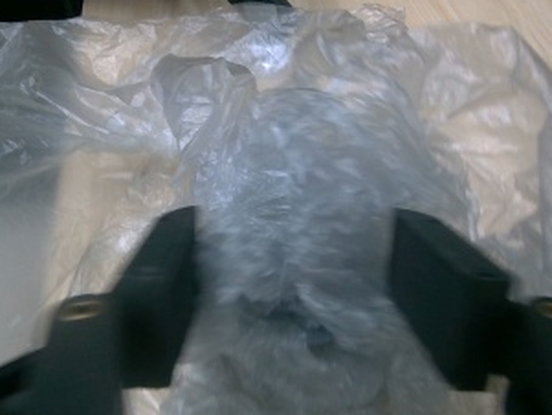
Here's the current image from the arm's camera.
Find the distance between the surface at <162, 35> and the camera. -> 19.4 cm.
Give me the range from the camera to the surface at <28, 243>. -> That's 14.8 cm.
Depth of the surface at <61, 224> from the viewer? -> Maybe 15.2 cm.
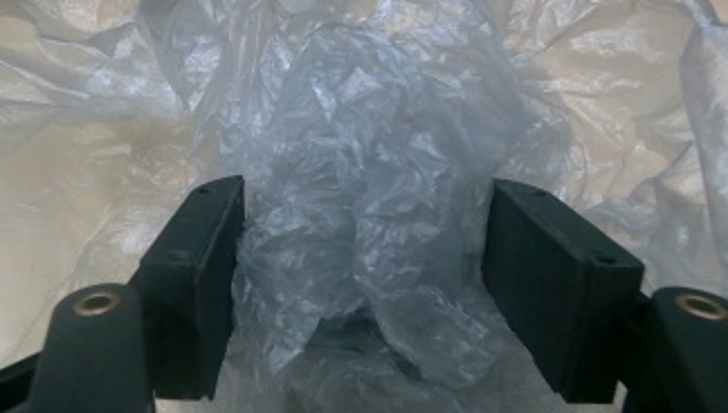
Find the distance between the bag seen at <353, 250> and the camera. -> 9.5 cm.
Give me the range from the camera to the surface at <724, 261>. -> That's 12.5 cm.
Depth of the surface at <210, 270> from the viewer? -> Maybe 7.5 cm.
